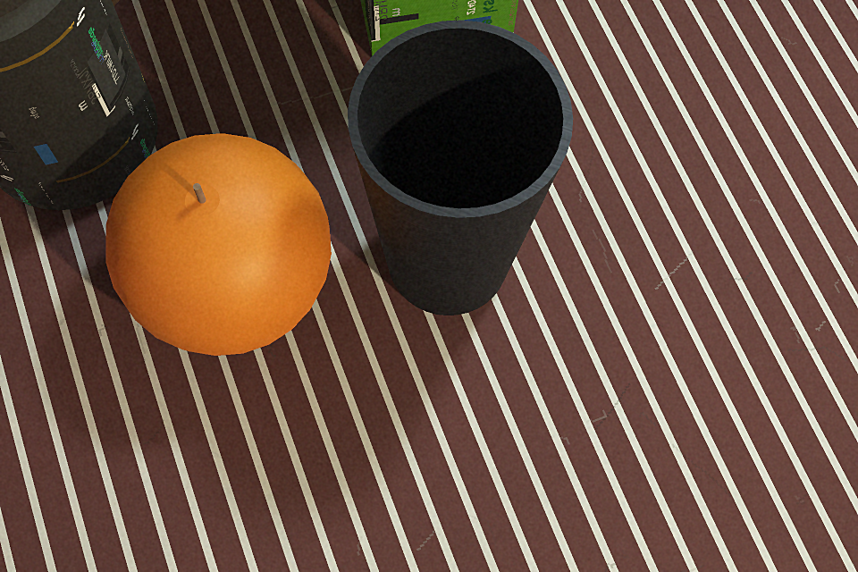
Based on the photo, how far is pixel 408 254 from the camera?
0.372 meters

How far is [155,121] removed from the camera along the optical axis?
453mm

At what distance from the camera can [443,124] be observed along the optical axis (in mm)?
395

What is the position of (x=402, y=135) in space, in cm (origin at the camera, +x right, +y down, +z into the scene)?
(-0.9, -5.3, 38.9)

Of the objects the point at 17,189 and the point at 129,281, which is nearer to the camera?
the point at 129,281

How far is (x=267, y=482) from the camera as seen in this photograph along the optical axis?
409 millimetres

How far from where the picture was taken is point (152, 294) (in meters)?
0.371

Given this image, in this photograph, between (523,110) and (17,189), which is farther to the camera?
(17,189)

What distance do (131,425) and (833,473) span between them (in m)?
0.266

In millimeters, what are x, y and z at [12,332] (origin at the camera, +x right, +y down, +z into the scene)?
(-163, 18, 429)

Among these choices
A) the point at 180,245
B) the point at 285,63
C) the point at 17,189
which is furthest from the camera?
the point at 285,63

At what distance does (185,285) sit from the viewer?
1.202 feet

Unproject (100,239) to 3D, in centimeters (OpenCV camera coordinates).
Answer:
(-13.3, -1.9, 44.4)

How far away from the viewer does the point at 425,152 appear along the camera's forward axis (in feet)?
1.337

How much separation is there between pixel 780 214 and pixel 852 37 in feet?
0.314

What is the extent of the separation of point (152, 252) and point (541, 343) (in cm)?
15.4

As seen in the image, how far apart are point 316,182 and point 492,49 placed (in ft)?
0.409

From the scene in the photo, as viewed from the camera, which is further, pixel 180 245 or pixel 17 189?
pixel 17 189

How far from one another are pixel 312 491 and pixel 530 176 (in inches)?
5.56

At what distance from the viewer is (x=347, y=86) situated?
0.472 meters

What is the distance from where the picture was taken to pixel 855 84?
0.476 metres

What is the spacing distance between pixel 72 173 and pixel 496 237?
17.3 centimetres

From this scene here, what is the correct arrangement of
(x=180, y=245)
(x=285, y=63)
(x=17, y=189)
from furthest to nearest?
(x=285, y=63)
(x=17, y=189)
(x=180, y=245)
